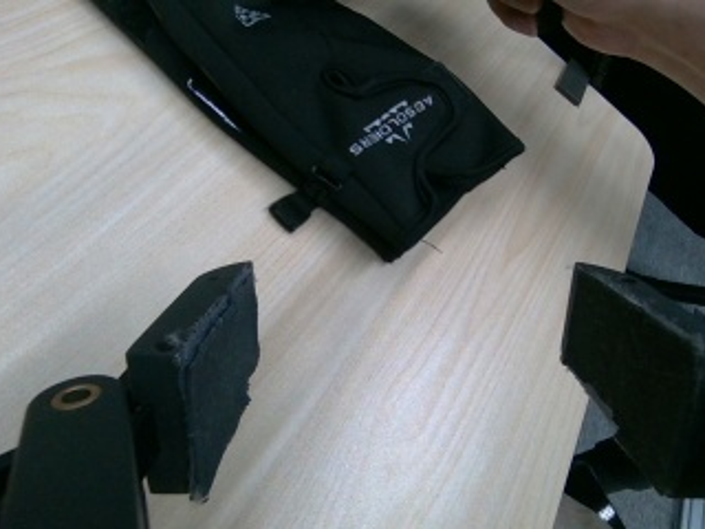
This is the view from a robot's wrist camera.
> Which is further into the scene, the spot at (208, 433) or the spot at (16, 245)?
spot at (16, 245)
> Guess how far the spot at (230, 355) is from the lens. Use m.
0.087
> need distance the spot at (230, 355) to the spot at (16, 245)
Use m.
0.107
